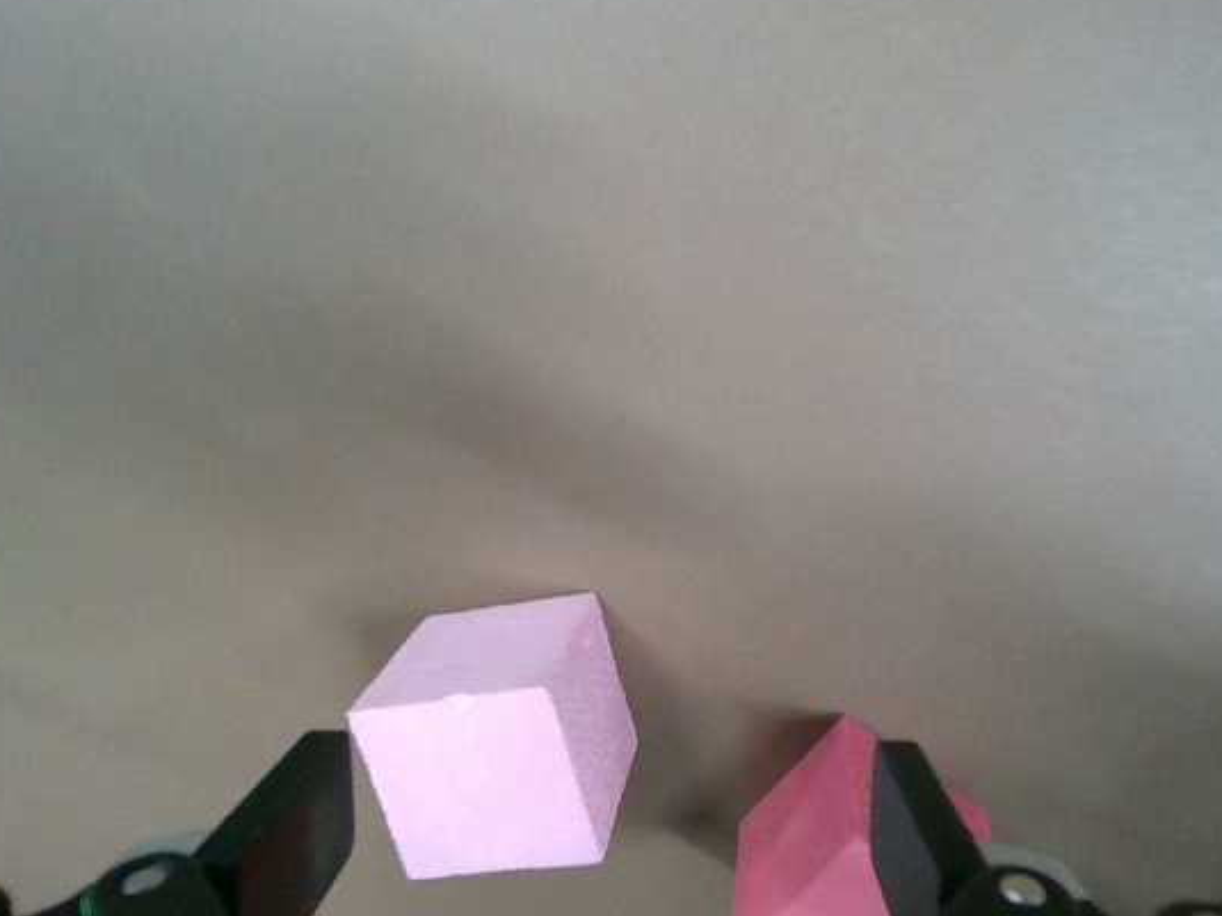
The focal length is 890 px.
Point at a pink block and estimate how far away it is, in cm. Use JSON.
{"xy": [499, 738], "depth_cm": 24.7}
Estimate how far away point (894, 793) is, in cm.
13.7
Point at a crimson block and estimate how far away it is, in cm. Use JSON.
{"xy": [812, 878], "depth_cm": 24.7}
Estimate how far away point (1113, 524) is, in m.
0.266
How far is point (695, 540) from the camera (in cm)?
28.6
